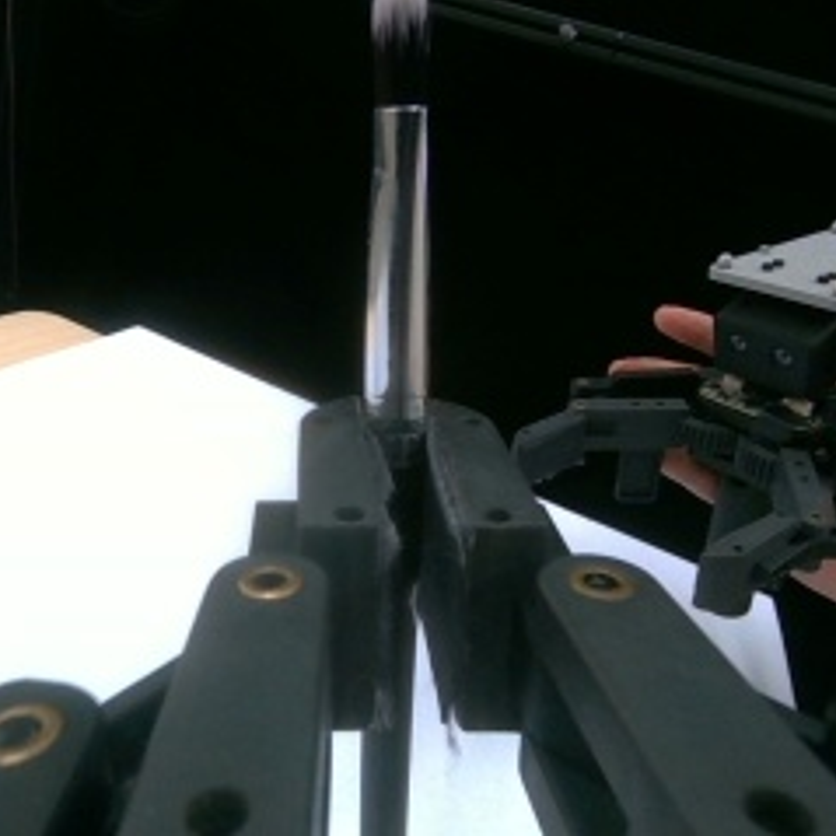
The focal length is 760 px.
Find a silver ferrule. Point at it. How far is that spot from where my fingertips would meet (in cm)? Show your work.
Where the fingertips would meet: at (383, 467), depth ~ 11.4 cm
Silver ferrule: at (407, 274), depth ~ 9.2 cm
Ahead = object depth - fingertip depth = 9.2 - 11.4 = -2.2 cm
Right of the fingertips ~ 0.1 cm
Down from the fingertips ~ -2.5 cm
Distance = sqrt(ahead**2 + right**2 + down**2) = sqrt((-2.2)**2 + 0.1**2 + (-2.5)**2) = 3.3 cm
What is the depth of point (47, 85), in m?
1.342
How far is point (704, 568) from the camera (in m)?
0.239
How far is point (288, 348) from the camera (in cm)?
132.4
